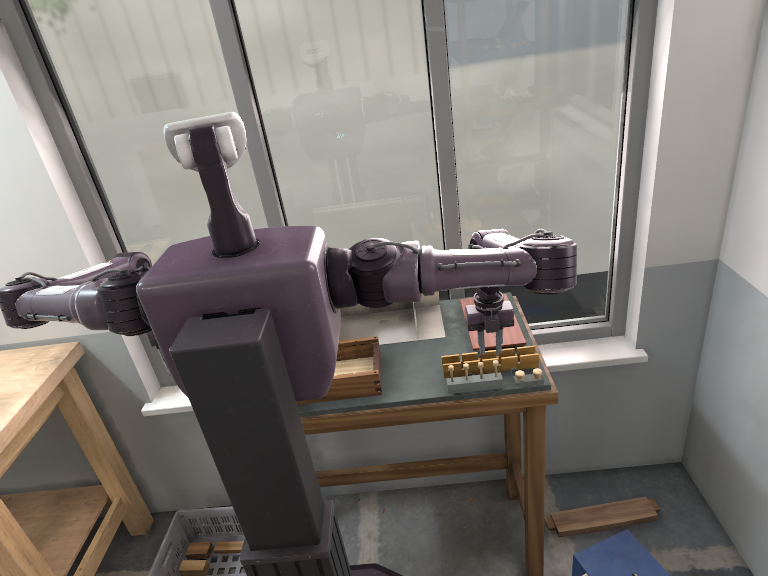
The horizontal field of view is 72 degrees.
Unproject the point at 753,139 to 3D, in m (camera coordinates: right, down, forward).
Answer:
(1.003, -0.403, 1.439)

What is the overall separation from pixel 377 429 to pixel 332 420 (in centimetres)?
64.9

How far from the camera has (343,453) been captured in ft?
6.82

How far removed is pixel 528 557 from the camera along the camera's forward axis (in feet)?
5.66

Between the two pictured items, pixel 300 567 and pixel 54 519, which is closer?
pixel 300 567

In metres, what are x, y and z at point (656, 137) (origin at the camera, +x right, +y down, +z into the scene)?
(0.773, -0.427, 1.504)

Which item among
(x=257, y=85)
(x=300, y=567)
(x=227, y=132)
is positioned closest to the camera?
(x=227, y=132)

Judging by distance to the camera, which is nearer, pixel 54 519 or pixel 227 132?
pixel 227 132

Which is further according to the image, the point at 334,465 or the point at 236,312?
the point at 334,465

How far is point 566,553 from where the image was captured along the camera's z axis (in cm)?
183.8

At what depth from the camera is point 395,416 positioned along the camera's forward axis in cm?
139.8

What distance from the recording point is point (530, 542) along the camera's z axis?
66.45 inches

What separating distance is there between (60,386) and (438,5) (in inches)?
66.01

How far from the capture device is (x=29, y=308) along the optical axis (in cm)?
103.3

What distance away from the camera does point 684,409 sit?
6.466 feet

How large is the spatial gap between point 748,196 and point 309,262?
1.34 m

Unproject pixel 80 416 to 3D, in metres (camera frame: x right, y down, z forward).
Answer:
(-1.054, 0.446, 1.842)

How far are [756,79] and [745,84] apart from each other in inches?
1.05

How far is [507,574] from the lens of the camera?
1802mm

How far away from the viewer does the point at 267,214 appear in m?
1.69

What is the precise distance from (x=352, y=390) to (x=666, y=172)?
1095 mm

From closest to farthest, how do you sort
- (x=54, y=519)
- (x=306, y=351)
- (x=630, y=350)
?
1. (x=306, y=351)
2. (x=630, y=350)
3. (x=54, y=519)

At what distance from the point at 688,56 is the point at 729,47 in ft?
0.34
